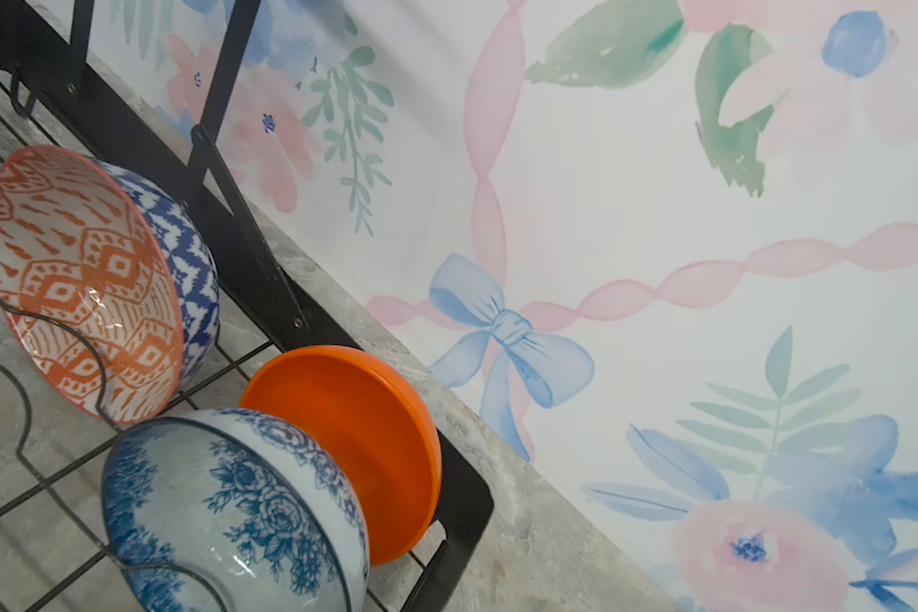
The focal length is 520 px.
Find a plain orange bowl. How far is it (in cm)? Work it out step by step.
Location: (333, 390)
Edge pixels: (290, 352), (431, 522)
Span in the image = √((431 − 290)² + (522 − 352)²) = 221 px
Actual span ≈ 10.3 cm
Depth = focal length × actual span / span in the image = 520 × 10.3 / 221 = 24.2 cm
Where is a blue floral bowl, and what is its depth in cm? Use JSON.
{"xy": [230, 500], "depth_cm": 24.7}
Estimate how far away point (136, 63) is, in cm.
42.3
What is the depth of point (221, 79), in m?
0.27
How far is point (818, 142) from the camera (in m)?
0.29
